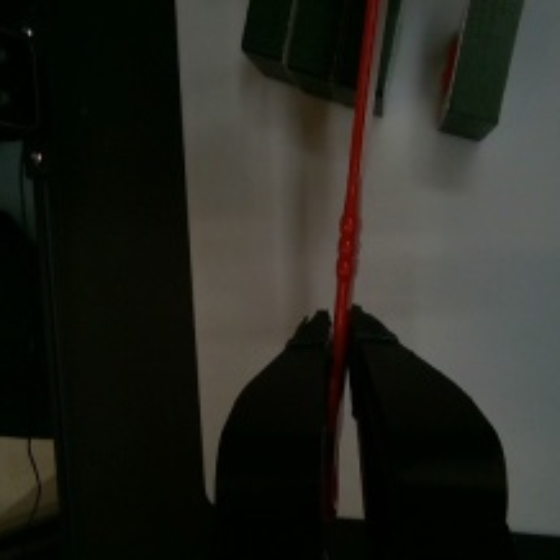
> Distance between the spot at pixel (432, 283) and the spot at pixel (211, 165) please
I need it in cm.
12.7
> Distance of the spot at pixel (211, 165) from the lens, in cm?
22.5
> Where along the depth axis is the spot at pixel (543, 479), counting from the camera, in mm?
192
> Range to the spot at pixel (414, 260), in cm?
20.0
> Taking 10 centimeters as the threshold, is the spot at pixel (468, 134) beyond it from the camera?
Yes
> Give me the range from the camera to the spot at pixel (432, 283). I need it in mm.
199
